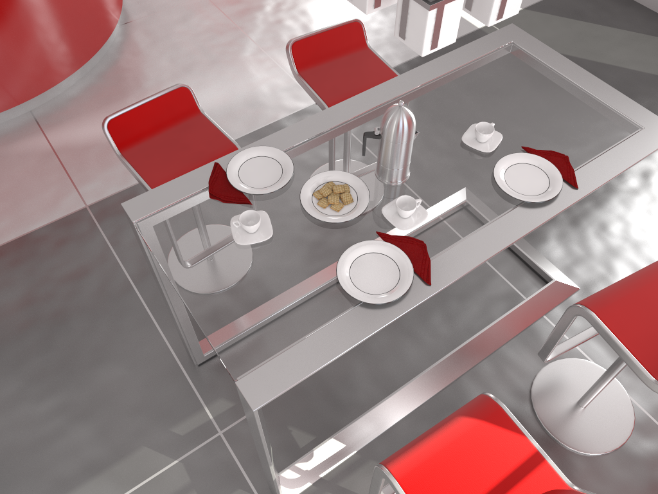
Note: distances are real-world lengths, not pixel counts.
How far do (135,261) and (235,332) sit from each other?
1.54m

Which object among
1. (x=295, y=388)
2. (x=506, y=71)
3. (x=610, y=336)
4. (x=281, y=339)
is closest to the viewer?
(x=281, y=339)

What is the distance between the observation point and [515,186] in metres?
1.79

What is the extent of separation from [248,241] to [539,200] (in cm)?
89

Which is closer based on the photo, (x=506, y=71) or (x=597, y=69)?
(x=506, y=71)

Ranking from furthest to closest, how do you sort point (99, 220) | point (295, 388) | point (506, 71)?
point (99, 220) → point (295, 388) → point (506, 71)

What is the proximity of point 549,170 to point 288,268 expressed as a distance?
90cm

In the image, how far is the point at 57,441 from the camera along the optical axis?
2312 mm

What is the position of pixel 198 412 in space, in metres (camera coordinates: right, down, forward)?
(-0.54, 0.69, 2.38)

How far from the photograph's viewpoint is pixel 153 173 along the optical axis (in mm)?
2185

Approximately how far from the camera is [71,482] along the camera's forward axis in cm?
222

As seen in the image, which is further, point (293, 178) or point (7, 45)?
point (7, 45)

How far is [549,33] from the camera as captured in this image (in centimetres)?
402

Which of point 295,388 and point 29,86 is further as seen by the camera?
point 29,86

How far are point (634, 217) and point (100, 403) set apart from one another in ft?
9.11

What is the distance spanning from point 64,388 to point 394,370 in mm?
1427

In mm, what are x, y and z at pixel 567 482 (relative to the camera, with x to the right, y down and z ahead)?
(633, 625, 1512)

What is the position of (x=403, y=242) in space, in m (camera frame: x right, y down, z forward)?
(0.22, -0.01, 1.66)

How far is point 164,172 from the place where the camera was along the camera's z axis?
2189 millimetres

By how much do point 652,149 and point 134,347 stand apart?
220 cm

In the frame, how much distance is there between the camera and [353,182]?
1.79m

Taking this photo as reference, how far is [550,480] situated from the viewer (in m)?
1.52

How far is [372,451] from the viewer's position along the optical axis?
2.29 metres
